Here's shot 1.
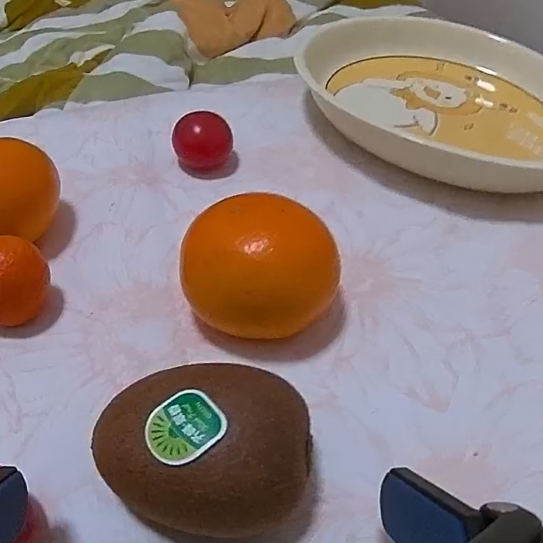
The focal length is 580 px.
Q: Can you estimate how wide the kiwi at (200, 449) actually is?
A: Approximately 62 millimetres.
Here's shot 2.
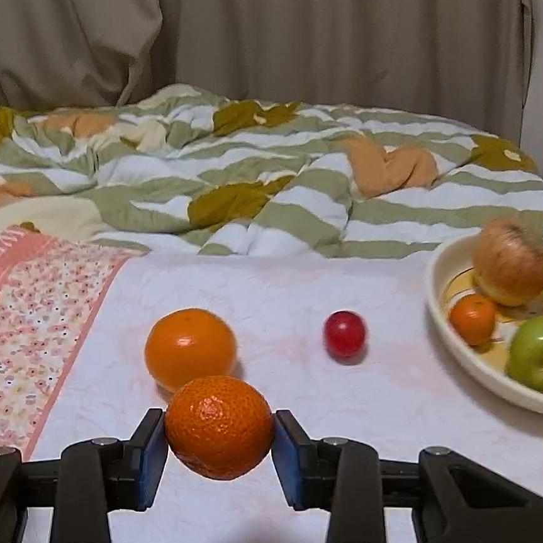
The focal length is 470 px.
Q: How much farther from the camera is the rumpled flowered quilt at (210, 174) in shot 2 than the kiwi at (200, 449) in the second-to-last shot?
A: 801 millimetres.
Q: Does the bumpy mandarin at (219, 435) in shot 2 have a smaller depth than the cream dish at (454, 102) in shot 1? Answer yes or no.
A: Yes.
